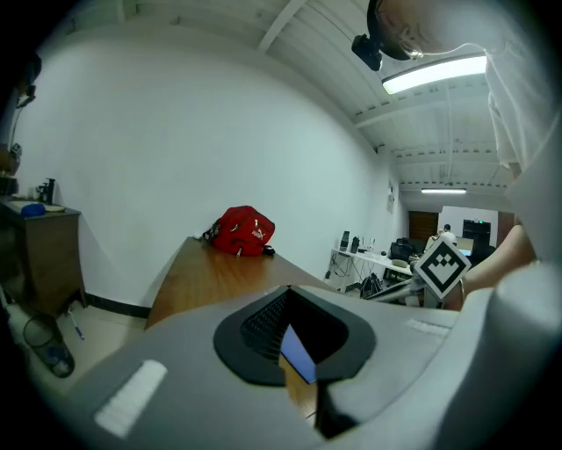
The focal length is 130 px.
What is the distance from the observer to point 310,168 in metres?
1.257

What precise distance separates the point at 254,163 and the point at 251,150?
3.91 inches

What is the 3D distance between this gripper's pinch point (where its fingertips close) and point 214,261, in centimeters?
53.9

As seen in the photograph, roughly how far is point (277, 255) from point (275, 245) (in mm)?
250

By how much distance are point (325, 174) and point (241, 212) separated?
1045 mm

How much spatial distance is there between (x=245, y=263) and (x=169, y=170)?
76.0 centimetres

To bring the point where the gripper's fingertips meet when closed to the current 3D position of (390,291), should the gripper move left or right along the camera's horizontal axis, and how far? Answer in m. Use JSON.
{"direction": "right", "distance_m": 0.201}

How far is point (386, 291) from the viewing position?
0.210 meters

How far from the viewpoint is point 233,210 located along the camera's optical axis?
0.796 metres

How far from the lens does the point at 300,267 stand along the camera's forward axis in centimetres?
133.8

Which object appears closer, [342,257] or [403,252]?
[342,257]

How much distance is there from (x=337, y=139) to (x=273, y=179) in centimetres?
112.7

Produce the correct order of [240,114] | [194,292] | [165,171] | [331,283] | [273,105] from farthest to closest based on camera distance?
[331,283]
[273,105]
[240,114]
[165,171]
[194,292]

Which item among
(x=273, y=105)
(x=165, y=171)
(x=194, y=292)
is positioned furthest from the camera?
(x=273, y=105)

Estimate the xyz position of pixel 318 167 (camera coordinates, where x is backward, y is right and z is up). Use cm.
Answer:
(-131.7, 36.5, 60.1)

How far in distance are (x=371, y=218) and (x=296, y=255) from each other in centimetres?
176.9

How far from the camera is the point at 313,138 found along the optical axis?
1246 millimetres

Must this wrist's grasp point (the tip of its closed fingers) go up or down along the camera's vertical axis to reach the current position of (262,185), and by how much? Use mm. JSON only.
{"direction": "up", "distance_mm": 363}

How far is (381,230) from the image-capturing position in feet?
6.648

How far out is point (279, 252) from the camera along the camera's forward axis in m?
1.173

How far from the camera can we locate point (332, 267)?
1597mm

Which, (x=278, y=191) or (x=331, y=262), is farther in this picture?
(x=331, y=262)

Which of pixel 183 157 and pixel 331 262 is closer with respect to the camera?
pixel 183 157

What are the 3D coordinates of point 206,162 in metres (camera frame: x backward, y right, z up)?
(-0.775, -0.519, 0.420)

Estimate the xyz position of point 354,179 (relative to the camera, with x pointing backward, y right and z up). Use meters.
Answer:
(-1.730, 1.017, 0.642)

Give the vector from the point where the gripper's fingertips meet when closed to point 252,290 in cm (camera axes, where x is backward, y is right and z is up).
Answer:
(-27.7, -10.7, -15.6)

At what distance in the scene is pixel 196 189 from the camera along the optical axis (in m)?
0.767
